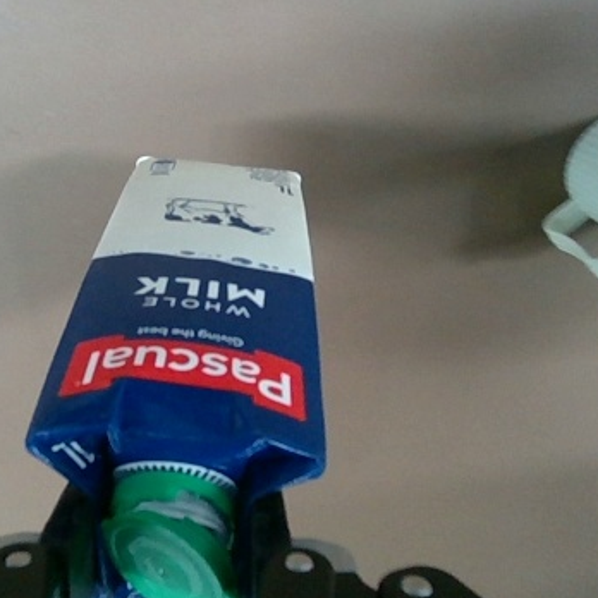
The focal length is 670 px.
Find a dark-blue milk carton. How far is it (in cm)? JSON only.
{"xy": [179, 409], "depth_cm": 14.1}
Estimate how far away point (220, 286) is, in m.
0.181
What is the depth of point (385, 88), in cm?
42.3
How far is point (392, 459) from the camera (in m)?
0.545
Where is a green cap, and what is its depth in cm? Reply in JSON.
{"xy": [170, 557], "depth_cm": 13.0}
